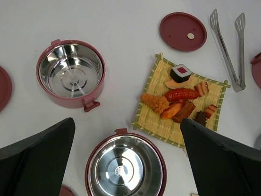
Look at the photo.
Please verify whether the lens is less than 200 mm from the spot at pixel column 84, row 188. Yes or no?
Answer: No
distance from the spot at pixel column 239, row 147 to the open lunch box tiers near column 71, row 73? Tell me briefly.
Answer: Approximately 422 mm.
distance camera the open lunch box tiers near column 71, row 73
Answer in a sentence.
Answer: It's 451 mm away.
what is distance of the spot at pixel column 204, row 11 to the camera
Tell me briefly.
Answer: 611 mm, roughly.
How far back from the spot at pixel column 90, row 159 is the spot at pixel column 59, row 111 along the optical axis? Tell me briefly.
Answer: About 108 mm further away.
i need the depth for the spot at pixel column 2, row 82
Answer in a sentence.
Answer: The camera is 419 mm from the spot at pixel column 2, row 82.
